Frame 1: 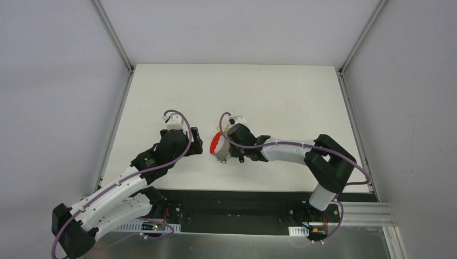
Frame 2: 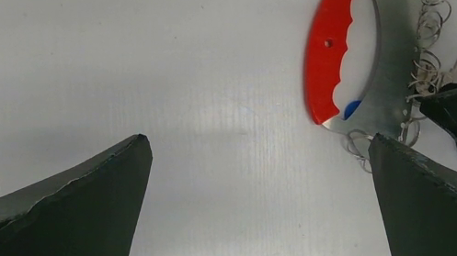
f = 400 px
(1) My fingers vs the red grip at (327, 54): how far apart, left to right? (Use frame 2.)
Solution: 1.8 in to the right
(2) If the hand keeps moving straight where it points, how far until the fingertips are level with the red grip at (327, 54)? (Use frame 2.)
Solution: 5.0 in
